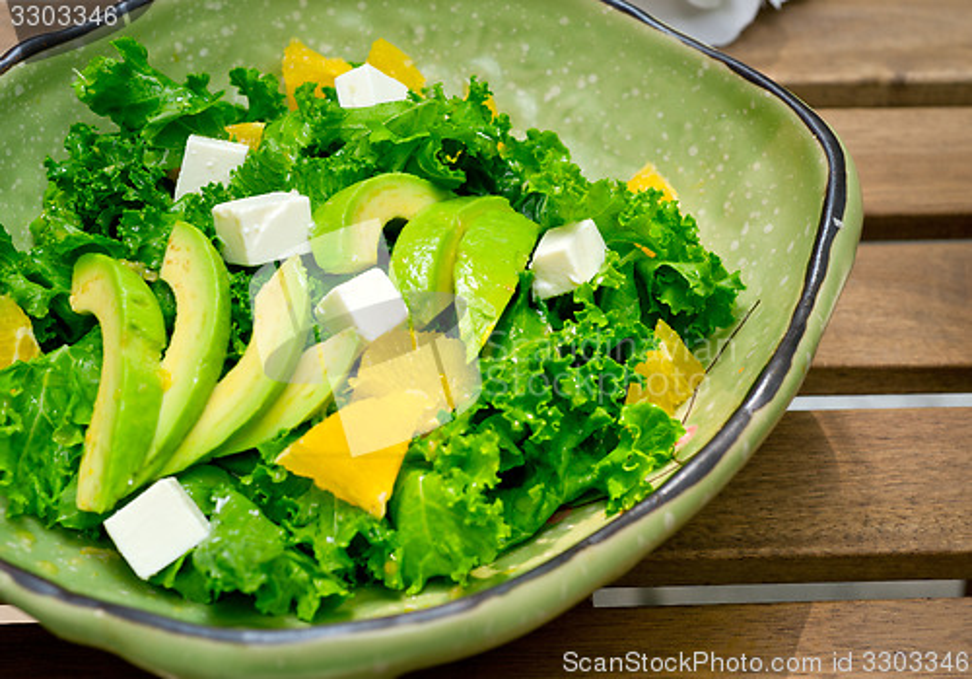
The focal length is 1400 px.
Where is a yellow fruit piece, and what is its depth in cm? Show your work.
Pixel: (360, 448)
Opposite edges: (313, 479), (428, 403)
Size in pixels = sqrt((428 - 313)**2 + (479 - 403)**2) = 138 px
True size ~ 4.1 cm
Distance = focal length * true size / size in pixels = 1400 * 4.1 / 138 = 41.6 cm
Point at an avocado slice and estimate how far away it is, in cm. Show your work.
Pixel: (119, 378)
Opposite edges: (107, 510), (121, 263)
Size in pixels = sqrt((121 - 107)**2 + (510 - 263)**2) = 247 px
True size ~ 7.4 cm
Distance = focal length * true size / size in pixels = 1400 * 7.4 / 247 = 41.9 cm
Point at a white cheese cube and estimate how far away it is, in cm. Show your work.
Pixel: (158, 528)
Opposite edges: (121, 553), (193, 502)
Size in pixels = sqrt((193 - 121)**2 + (553 - 502)**2) = 88 px
True size ~ 2.5 cm
Distance = focal length * true size / size in pixels = 1400 * 2.5 / 88 = 39.8 cm
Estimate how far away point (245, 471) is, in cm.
43.3
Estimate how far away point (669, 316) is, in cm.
48.2
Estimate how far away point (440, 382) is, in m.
0.440
